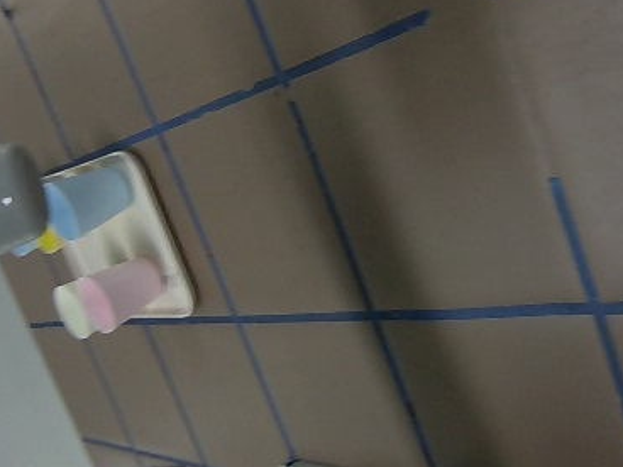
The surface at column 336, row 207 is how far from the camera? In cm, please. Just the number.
72.7
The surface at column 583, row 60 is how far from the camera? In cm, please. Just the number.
48.7
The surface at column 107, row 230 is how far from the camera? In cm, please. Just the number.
108.3
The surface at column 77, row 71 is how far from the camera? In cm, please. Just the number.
97.3
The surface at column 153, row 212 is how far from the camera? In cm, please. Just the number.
96.4
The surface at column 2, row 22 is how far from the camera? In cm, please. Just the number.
106.7
